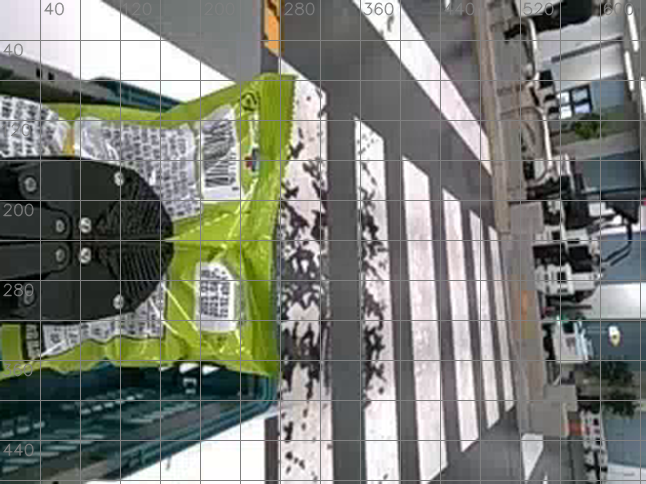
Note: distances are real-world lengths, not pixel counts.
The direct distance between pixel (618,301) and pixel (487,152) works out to 8.98 m.
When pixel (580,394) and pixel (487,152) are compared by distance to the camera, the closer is pixel (487,152).
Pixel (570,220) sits 8.88 m from the camera.
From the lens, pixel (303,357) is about 1.89 m away.
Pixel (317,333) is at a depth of 2.00 m.
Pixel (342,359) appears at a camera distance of 2.16 m.
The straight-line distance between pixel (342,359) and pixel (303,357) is 0.33 m.
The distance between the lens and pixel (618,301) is 12.24 m.
